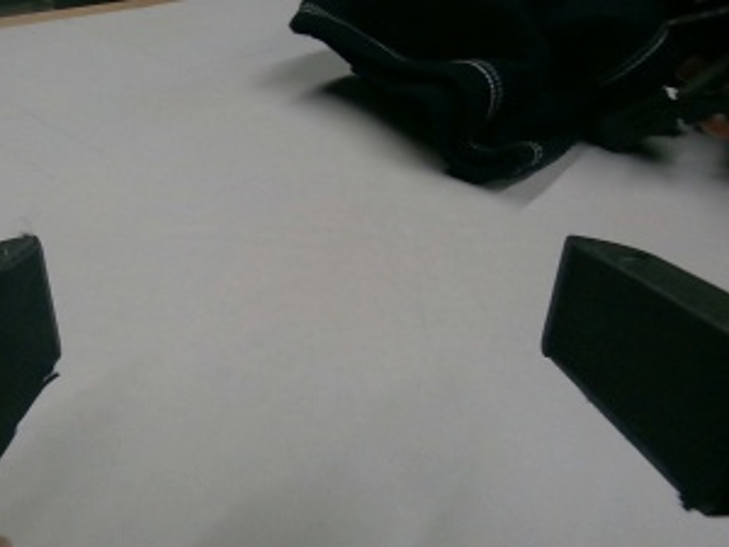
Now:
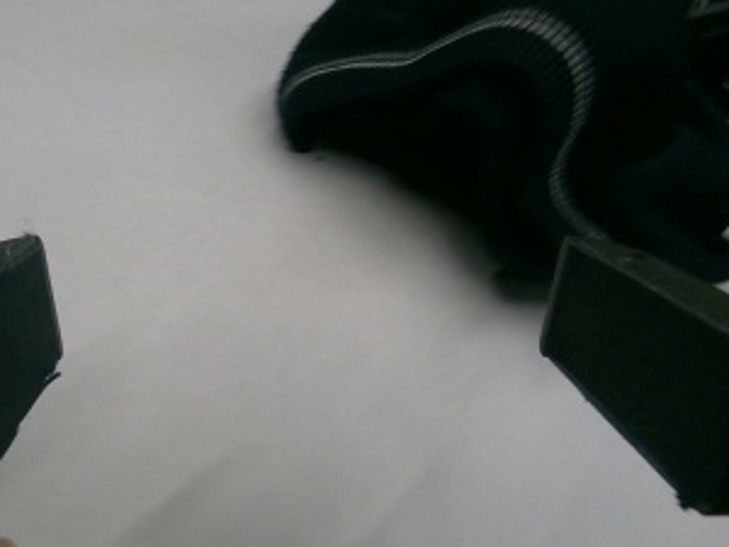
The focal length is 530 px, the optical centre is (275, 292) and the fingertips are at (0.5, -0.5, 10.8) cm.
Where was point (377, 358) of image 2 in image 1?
[389, 365]
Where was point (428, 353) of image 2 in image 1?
[437, 360]
